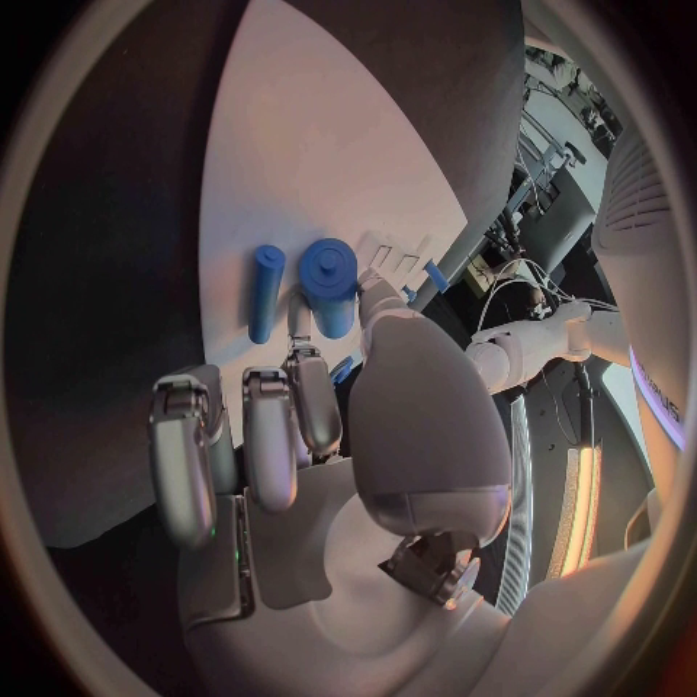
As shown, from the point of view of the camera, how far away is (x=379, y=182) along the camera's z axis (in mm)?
102

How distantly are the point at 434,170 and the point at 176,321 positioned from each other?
19.7 cm

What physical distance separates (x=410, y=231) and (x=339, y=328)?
11.1 cm

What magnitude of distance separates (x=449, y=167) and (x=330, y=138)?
13.7 centimetres

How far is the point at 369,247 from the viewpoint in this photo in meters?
0.14

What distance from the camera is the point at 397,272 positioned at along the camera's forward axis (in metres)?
0.17

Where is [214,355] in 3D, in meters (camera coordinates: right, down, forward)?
(-0.083, 0.004, 0.110)

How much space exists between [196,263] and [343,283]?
3.04 inches

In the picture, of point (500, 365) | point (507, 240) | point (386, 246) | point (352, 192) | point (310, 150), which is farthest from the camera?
point (507, 240)

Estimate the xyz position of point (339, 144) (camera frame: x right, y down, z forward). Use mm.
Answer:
(-2, -73, 69)

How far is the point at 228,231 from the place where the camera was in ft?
0.22

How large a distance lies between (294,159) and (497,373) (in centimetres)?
40.9

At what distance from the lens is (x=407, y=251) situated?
15.9 cm

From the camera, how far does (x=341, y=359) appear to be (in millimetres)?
355

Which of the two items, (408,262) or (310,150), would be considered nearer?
(310,150)

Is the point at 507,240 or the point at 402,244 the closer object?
the point at 402,244

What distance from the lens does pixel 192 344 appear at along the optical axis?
0.10 meters

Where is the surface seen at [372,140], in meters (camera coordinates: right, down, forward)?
(0.015, -0.083, 0.076)

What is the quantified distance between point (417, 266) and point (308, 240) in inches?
7.29

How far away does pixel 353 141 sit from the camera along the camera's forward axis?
7.2cm

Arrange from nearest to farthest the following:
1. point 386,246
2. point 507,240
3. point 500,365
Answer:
point 386,246 < point 500,365 < point 507,240

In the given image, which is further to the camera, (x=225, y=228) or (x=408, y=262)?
(x=408, y=262)

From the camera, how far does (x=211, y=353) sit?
10.8 cm
